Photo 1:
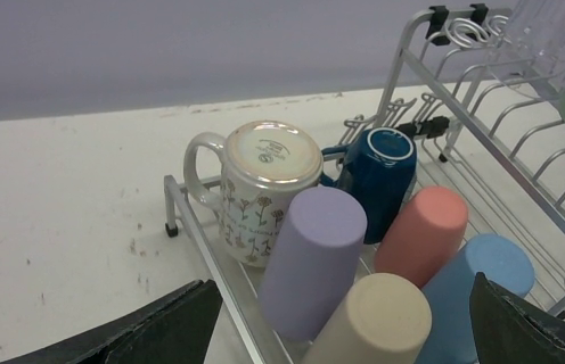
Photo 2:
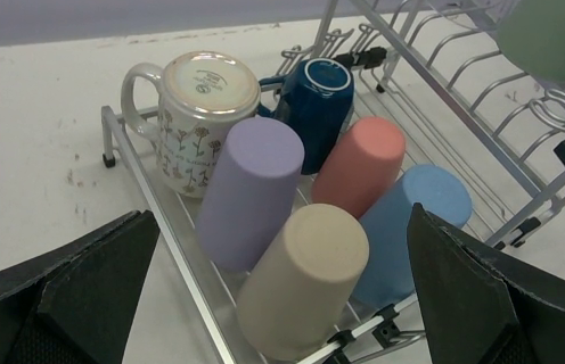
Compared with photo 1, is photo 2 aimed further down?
Yes

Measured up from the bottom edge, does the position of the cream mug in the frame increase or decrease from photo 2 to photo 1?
Decrease

